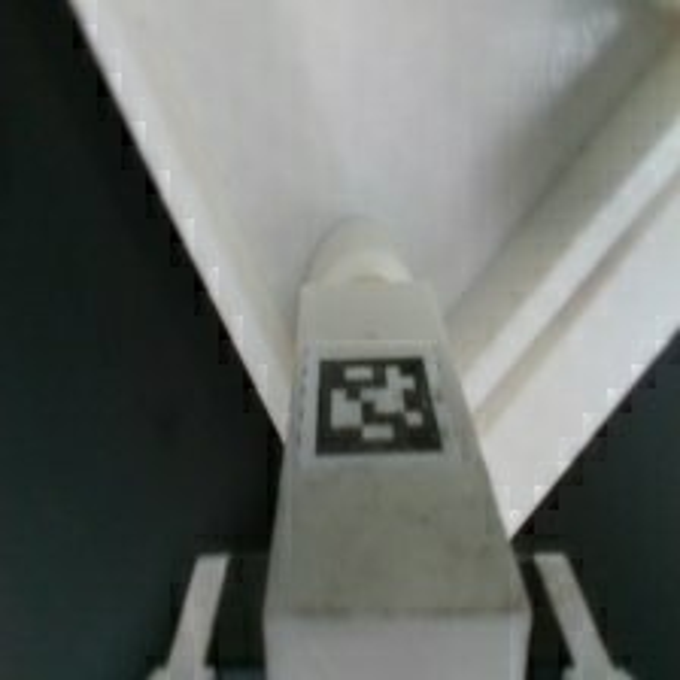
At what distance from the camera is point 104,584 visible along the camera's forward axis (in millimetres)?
161

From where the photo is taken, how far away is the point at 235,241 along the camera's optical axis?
13.3 centimetres

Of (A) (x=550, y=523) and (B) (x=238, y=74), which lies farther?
(A) (x=550, y=523)

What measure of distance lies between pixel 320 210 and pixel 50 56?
0.078m

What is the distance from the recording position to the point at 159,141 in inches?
4.42

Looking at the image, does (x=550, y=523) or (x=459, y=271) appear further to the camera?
(x=550, y=523)

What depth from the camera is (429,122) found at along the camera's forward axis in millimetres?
144

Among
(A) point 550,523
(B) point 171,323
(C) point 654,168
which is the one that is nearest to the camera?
(C) point 654,168

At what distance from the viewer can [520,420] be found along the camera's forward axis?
0.134 m

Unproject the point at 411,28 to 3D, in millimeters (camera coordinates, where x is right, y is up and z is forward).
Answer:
(19, 50, 139)

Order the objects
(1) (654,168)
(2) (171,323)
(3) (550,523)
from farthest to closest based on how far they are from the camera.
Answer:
(3) (550,523), (2) (171,323), (1) (654,168)

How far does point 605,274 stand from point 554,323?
1.5 cm

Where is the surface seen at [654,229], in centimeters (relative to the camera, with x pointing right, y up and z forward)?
(8.2, 1.6, 12.8)

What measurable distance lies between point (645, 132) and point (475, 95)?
0.149 ft

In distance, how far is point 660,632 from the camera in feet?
0.624

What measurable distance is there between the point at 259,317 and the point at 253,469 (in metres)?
0.045

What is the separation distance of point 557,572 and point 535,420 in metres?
0.053

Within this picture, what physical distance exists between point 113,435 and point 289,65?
86 millimetres

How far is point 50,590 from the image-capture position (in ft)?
0.524

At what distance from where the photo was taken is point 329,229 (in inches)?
5.78

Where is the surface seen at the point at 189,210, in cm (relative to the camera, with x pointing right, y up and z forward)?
(-3.7, 1.7, 11.5)

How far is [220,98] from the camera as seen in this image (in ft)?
0.449
